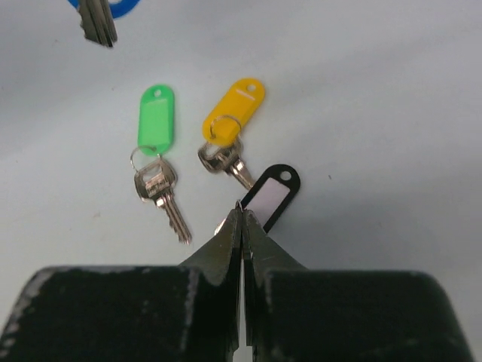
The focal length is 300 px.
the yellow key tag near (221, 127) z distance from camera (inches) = 7
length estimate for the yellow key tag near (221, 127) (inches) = 2
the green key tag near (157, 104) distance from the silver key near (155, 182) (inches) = 2
